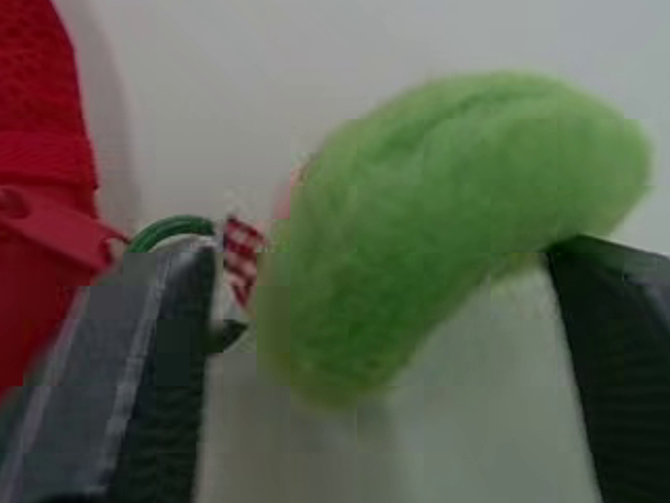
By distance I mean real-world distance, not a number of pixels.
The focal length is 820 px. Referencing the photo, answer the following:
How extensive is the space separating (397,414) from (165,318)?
51 millimetres

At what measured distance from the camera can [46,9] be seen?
16.6 centimetres

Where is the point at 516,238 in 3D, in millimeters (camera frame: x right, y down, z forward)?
(21, -2, 97)

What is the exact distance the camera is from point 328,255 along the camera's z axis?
0.097 metres

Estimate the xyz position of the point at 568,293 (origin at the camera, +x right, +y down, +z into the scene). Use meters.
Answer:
(0.028, 0.005, 0.099)

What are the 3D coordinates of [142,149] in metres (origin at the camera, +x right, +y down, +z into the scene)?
(-0.037, -0.020, 0.152)

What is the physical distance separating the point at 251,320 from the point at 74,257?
31 mm

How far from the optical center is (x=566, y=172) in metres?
0.097

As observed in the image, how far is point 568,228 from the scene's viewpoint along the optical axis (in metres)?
0.100

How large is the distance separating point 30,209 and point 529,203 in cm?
7.8

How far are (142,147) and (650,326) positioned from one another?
0.341 feet

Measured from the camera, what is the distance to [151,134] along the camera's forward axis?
155 millimetres

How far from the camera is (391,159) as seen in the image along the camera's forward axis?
95 mm

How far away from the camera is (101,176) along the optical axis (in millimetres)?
145

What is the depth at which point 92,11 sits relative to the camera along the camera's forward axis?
7.39 inches

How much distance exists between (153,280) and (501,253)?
4.2 centimetres

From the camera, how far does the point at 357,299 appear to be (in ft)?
0.322
